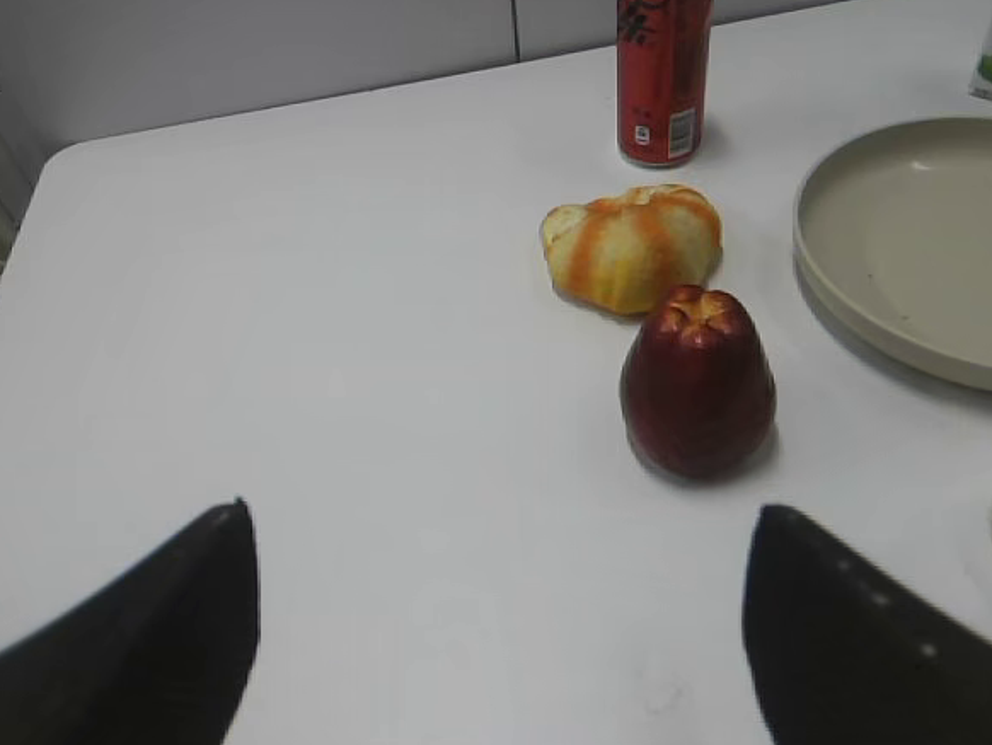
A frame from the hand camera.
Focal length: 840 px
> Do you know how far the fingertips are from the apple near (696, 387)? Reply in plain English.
Distance from the claw tips to the apple near (696, 387) is estimated at 242mm.
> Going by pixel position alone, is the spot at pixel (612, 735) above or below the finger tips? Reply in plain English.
The spot at pixel (612, 735) appears below the finger tips in the photo.
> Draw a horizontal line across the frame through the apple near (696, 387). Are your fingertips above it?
No.
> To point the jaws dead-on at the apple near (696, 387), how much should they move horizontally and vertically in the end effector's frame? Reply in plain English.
In the tool frame, pointing the fingers straight at the apple near (696, 387) calls for a shift of 86mm to the right and 69mm down.
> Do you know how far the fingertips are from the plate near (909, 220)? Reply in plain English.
Distance from the claw tips to the plate near (909, 220) is estimated at 445mm.
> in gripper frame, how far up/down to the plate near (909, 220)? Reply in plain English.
The up/down offset of the plate near (909, 220) from the tool axis, in the gripper's frame, is 35mm down.
